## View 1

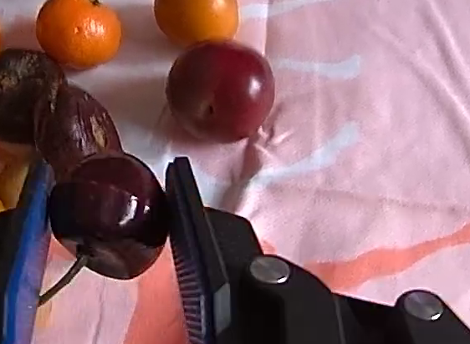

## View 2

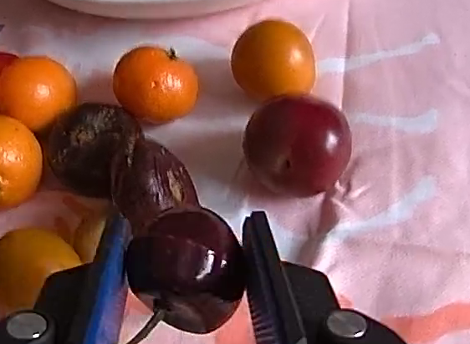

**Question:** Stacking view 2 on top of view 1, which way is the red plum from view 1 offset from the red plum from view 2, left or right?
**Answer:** left

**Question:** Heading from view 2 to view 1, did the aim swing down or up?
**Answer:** down

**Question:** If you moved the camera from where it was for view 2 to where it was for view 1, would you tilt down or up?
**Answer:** down

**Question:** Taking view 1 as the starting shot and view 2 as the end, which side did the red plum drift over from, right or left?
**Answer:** left

